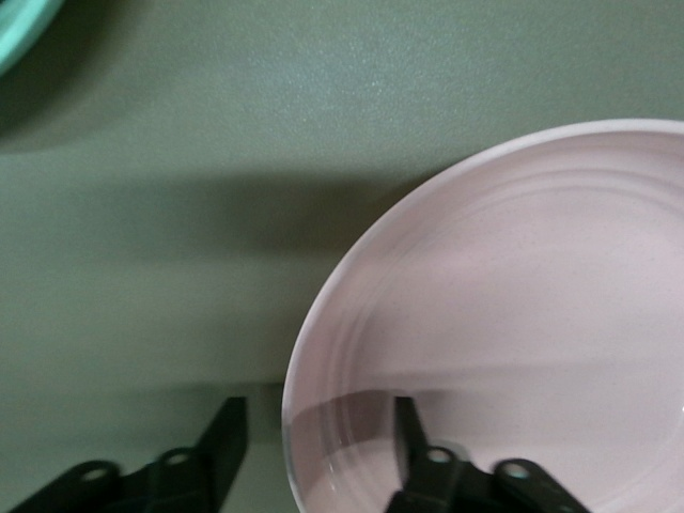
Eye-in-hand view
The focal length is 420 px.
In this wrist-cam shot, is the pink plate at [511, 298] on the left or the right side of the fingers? right
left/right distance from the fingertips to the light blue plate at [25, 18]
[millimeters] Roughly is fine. 67 to the left
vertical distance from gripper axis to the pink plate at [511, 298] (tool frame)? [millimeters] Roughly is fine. 50 up
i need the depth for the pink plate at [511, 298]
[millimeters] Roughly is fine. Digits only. 148
